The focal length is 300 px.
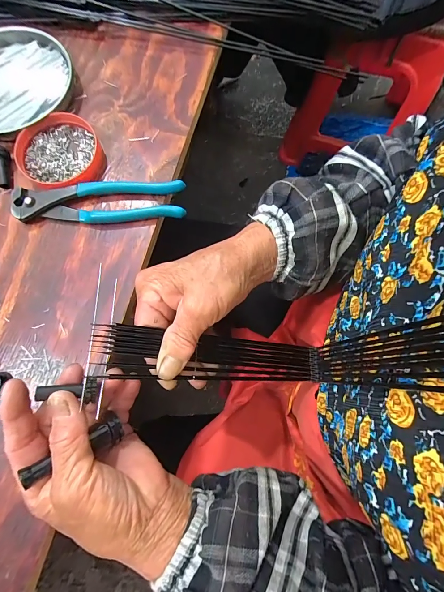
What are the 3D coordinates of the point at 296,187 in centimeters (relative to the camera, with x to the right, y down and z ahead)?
(5.9, -8.7, 23.9)

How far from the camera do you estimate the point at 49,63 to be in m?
0.332

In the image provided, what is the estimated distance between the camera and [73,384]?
0.210 m

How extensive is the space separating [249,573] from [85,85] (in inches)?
18.25

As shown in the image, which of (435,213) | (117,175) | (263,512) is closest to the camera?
(435,213)

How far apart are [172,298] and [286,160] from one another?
1154mm

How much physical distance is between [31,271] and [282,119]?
127.9 centimetres

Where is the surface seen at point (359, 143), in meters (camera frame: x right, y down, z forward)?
(0.127, -0.141, 0.276)

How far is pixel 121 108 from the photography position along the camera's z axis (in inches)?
12.81

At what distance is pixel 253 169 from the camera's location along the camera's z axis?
3.891 ft

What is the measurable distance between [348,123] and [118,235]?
4.154ft

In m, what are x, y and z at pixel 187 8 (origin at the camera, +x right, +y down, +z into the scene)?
(-0.039, -0.328, 0.342)

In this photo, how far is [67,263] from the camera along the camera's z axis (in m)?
0.286

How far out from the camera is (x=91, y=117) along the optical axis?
32.3 centimetres

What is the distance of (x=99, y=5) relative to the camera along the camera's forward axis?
33.6 centimetres

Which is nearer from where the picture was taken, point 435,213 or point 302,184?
point 435,213

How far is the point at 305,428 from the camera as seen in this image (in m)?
0.316

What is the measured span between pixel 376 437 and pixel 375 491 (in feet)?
0.099

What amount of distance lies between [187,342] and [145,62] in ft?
1.079

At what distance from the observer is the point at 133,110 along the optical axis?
0.325 metres

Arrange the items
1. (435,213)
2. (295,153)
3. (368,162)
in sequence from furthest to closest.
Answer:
(295,153) → (368,162) → (435,213)

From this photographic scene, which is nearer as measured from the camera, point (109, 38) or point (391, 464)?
point (391, 464)
